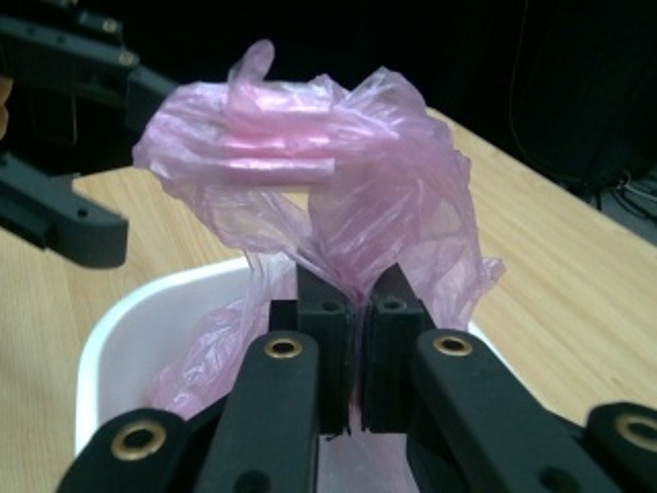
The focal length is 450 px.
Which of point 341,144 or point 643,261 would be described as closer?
point 341,144

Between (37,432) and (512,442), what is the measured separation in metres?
0.303

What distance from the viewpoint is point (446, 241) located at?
0.123m

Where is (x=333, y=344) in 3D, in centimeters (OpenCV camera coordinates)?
(0.1, 1.8, 8.2)

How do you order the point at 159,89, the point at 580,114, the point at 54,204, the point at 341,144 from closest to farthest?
1. the point at 341,144
2. the point at 54,204
3. the point at 159,89
4. the point at 580,114

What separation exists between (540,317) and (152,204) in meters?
0.369

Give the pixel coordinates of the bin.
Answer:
[124,331]

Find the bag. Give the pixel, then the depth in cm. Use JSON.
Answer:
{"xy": [331, 155], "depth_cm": 9.6}

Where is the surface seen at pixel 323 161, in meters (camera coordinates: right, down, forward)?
(-0.001, -0.018, 0.097)

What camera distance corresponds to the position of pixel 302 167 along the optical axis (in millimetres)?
96

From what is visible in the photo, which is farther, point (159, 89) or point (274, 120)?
point (159, 89)

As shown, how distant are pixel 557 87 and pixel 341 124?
157.3 cm

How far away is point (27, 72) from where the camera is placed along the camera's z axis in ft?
0.539

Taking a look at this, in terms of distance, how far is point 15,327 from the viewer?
0.316 meters

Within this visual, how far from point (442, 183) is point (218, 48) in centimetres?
118.8

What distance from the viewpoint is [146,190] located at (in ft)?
1.493

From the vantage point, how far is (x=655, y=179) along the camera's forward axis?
6.127 ft

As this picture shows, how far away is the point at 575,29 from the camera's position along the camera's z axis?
1320 millimetres

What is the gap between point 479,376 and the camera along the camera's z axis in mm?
67
